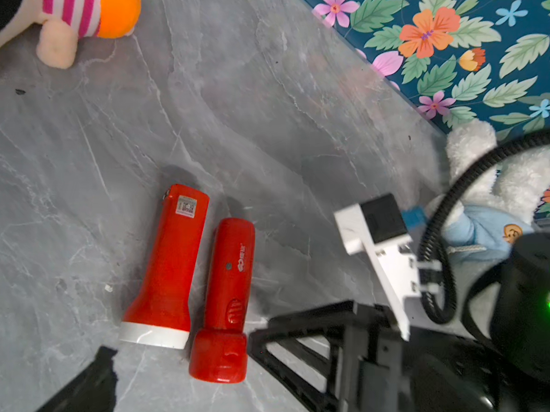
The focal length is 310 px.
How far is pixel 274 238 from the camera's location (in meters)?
0.325

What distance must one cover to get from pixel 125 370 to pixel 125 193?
126 mm

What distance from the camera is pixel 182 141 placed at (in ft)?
0.947

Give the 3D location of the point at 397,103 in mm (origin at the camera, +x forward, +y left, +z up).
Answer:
(505, -199, 158)

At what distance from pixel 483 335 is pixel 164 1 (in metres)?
0.377

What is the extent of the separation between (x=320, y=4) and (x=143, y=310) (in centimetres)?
44.4

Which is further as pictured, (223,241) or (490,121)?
(490,121)

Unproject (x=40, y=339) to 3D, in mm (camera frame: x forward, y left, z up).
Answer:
(209, 158, -84)

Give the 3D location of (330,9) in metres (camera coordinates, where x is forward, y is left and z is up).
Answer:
(0.450, -0.082, 0.272)

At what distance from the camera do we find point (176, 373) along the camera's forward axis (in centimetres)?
25.1

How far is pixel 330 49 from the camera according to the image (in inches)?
17.14

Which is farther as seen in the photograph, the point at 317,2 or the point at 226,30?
the point at 317,2

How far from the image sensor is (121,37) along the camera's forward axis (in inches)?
10.83

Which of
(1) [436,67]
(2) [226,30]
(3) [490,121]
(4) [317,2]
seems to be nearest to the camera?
(2) [226,30]

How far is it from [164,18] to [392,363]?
1.108ft

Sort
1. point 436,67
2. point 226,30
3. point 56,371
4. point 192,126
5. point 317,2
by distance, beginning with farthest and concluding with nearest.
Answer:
1. point 436,67
2. point 317,2
3. point 226,30
4. point 192,126
5. point 56,371

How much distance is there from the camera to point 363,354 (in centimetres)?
19.0

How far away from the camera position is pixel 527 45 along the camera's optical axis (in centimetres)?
43.5

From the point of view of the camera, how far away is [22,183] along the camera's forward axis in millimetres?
218

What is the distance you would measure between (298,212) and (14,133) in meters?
0.256

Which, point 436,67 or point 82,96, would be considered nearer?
point 82,96

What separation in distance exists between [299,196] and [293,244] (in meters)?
0.052

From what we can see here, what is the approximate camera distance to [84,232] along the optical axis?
0.233 metres
